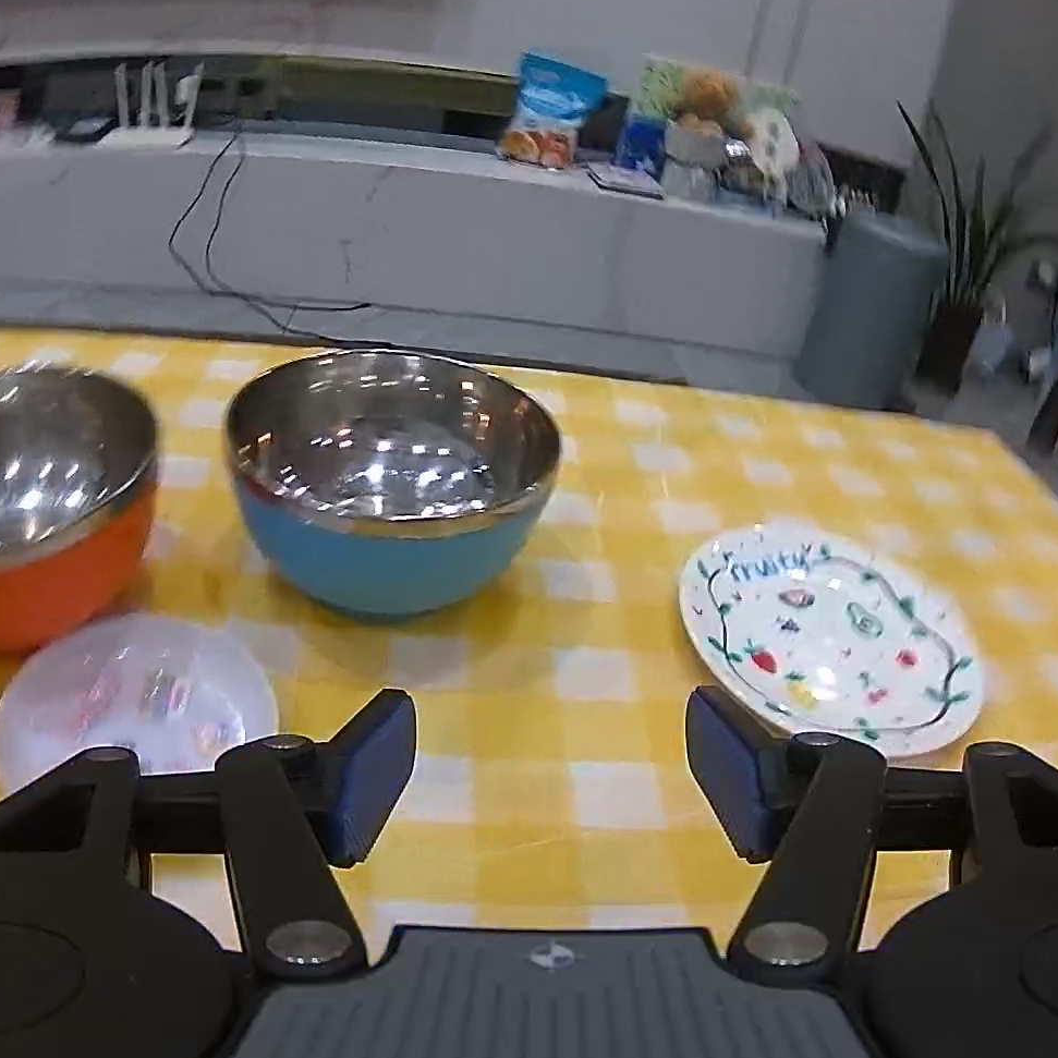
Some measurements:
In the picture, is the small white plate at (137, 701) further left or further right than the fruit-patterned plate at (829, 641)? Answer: Left.
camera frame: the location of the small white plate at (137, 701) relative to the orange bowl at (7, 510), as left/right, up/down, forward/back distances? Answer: Right 6.5 cm, down 6.3 cm, back 1.5 cm.
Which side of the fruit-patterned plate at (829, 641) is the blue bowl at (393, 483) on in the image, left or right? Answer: Left.
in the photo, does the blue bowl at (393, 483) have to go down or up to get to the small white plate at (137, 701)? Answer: Down.
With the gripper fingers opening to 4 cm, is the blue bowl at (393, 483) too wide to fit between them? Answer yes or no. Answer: Yes.
